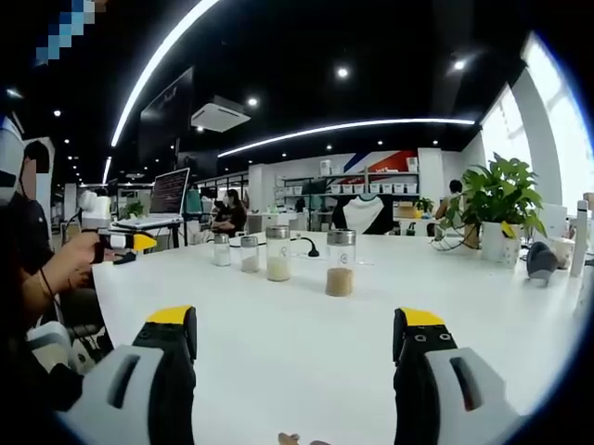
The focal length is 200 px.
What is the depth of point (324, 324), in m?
0.254
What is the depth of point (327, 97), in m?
2.972
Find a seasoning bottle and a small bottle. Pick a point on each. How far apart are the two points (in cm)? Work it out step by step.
Seasoning bottle: at (251, 254), depth ≈ 47.9 cm
Small bottle: at (341, 240), depth ≈ 33.6 cm
Difference across the image ≈ 19.6 cm
Depth difference = 47.9 - 33.6 = 14.3 cm
Total distance = √(difference across the image² + depth difference²) = √(19.6² + 14.3²) = 24.3 cm
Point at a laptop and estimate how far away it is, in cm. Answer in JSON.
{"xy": [168, 190], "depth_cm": 84.6}
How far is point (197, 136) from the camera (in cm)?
402.7
